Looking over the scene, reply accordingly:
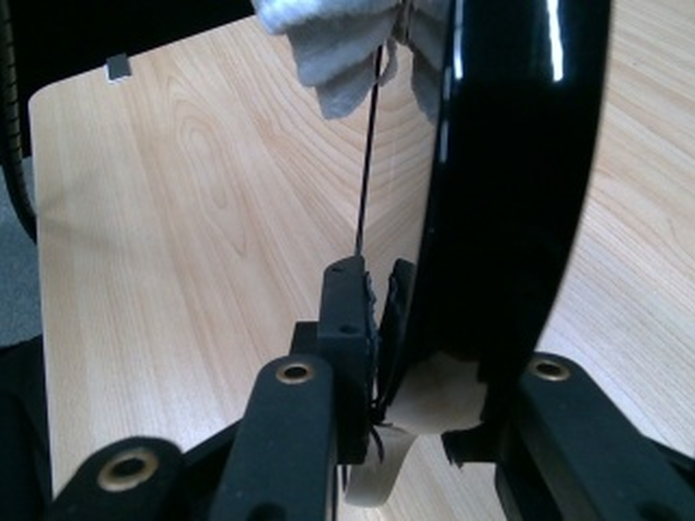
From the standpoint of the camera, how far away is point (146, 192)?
34.6cm

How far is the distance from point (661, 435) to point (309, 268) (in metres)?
0.19

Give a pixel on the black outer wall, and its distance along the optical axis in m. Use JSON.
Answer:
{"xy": [509, 163], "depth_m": 0.046}

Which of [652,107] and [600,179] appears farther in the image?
[652,107]

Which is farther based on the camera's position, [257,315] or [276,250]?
[276,250]

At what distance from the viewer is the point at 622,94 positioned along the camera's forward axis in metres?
0.35

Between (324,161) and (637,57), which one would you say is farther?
(637,57)

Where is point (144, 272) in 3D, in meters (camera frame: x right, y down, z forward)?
(-0.127, 0.007, 0.297)

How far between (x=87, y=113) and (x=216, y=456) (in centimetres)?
44.6

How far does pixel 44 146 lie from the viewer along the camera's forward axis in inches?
15.71

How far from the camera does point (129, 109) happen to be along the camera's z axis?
0.42 meters

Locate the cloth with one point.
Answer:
(331,44)

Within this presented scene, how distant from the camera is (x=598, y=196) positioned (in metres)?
0.29

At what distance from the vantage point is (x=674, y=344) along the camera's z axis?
224 millimetres

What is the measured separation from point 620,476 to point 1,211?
5.426ft

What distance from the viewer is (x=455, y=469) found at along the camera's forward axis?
0.20m

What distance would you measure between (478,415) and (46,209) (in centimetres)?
37.4

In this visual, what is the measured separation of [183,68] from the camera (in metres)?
0.45

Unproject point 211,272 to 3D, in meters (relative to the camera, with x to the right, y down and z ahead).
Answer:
(-0.083, 0.007, 0.290)
